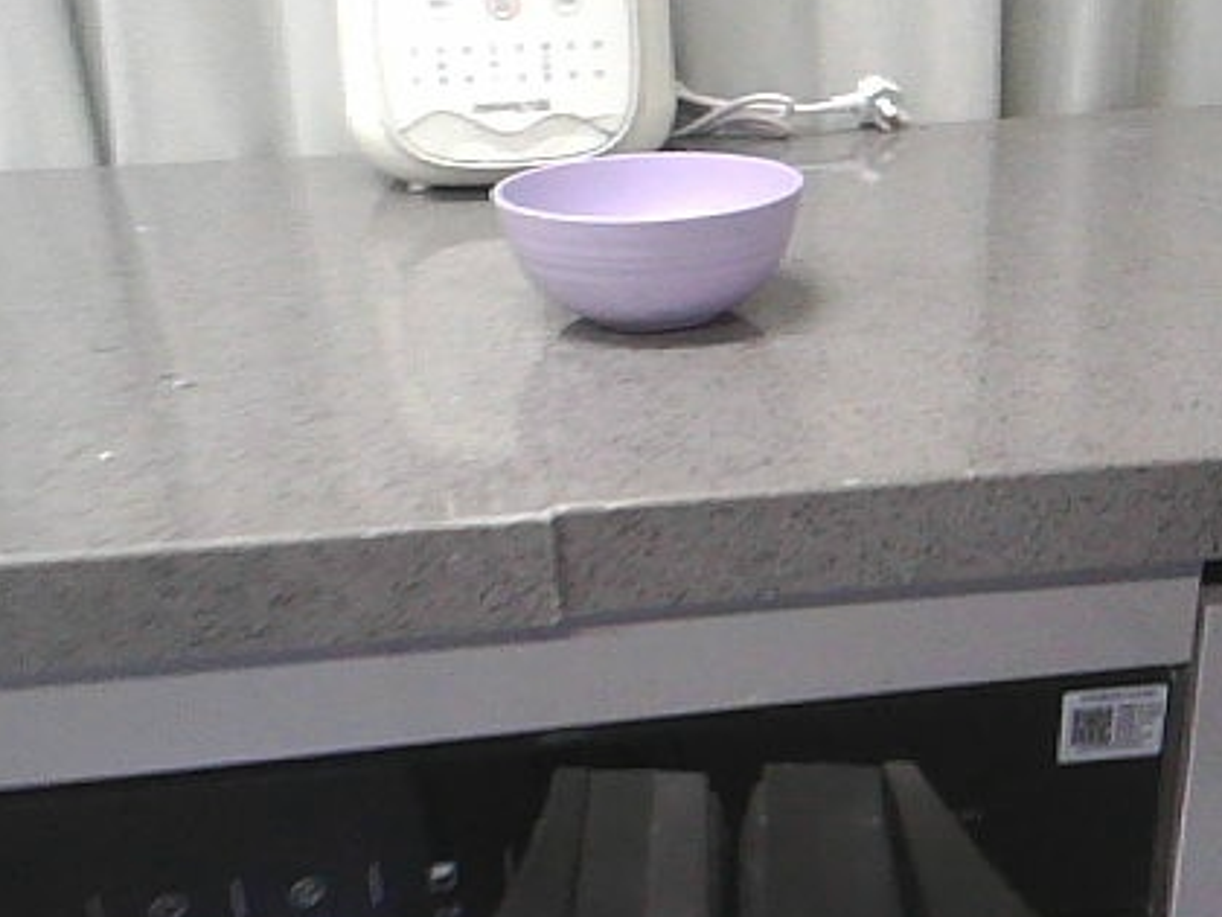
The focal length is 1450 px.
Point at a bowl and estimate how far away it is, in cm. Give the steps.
Pixel: (647, 243)
Endpoints: (507, 241), (787, 241)
Size in the image = 787 − 507 = 280 px
Real size ≈ 11.7 cm
Depth = focal length × real size ÷ size in the image = 1450 × 11.7 ÷ 280 = 60.6 cm
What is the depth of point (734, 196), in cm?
68.1
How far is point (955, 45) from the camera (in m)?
1.071
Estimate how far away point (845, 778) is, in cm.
11.2
